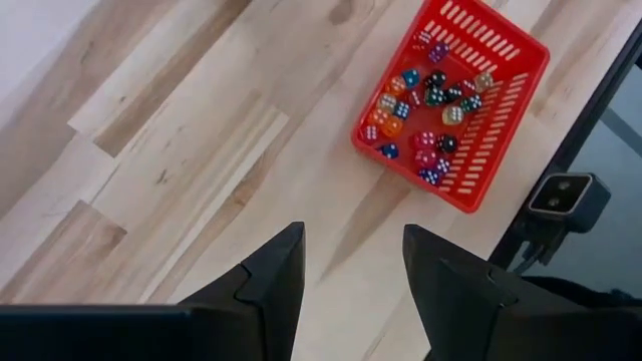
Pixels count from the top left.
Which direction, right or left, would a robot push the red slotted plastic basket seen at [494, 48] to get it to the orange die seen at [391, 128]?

left

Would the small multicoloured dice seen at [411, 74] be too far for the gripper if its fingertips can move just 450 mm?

no

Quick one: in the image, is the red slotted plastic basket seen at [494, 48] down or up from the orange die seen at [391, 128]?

up

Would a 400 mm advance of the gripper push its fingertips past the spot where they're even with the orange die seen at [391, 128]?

yes

